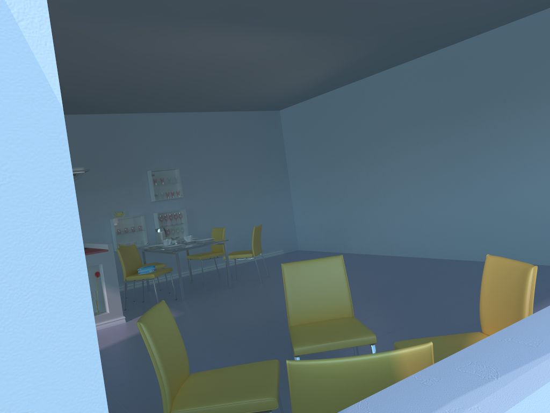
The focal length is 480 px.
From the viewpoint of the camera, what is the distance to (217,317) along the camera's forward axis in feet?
14.7

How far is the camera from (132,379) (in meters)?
3.12

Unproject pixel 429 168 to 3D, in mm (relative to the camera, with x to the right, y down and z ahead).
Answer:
(1889, -462, 5808)

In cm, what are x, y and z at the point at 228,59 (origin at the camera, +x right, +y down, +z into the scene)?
(-48, -151, 489)

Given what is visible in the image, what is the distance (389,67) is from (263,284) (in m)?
3.25

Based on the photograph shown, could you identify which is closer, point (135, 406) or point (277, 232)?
point (135, 406)

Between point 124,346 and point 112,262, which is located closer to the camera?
point 124,346

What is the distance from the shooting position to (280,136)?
27.6 feet

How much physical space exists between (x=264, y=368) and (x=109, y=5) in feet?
8.64

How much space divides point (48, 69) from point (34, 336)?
214 millimetres

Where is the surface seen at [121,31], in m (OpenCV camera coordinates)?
(-1.21, -1.37, 3.75)

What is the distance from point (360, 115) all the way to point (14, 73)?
262 inches

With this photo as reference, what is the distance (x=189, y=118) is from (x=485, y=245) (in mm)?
4631

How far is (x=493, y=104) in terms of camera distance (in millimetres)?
5108

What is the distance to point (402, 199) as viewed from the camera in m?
6.25

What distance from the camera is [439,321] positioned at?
11.4 ft

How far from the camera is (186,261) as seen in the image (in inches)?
287

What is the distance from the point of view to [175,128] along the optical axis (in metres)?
7.30

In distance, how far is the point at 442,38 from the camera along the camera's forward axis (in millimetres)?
5201

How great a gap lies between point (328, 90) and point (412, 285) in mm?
3637

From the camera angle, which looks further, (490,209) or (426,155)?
(426,155)

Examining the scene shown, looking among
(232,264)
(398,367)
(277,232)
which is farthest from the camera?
(277,232)

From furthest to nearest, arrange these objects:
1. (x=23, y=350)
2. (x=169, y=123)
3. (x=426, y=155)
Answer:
1. (x=169, y=123)
2. (x=426, y=155)
3. (x=23, y=350)
